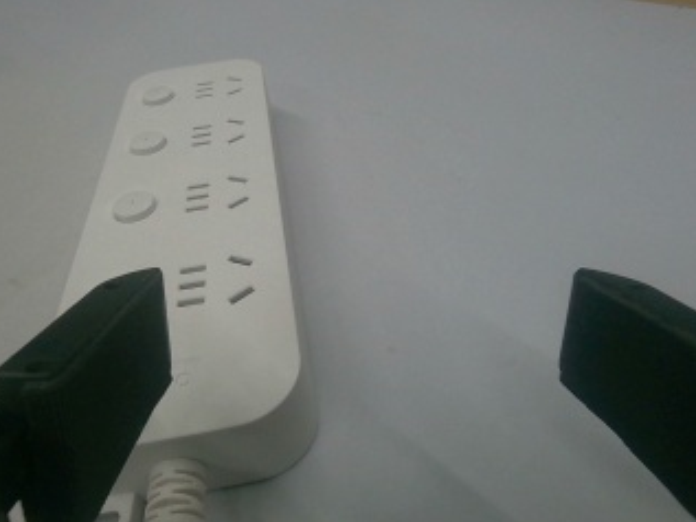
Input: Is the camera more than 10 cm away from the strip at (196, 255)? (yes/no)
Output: Yes
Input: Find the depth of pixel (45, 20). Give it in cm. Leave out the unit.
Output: 39.7
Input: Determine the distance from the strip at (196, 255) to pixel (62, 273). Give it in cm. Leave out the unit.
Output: 8.0
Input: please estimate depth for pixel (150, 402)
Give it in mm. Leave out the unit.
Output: 80
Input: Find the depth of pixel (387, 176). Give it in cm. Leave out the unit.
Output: 22.1
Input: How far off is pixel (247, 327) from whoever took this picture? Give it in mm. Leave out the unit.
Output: 122
